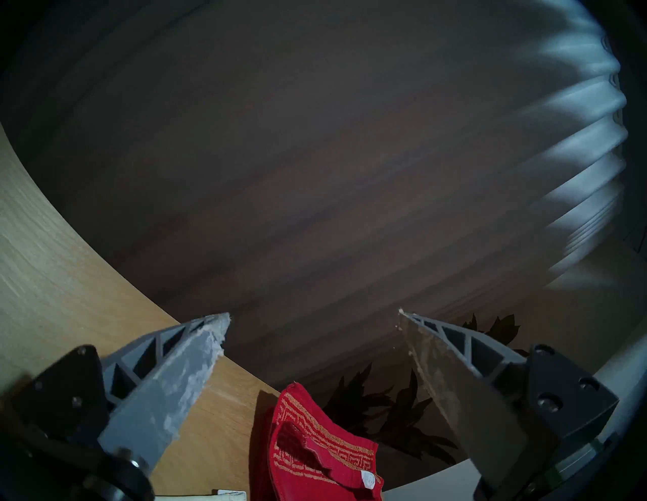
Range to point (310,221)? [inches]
31.7 in
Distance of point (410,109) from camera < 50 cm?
no
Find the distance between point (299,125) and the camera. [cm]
63.7 cm
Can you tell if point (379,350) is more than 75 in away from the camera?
no
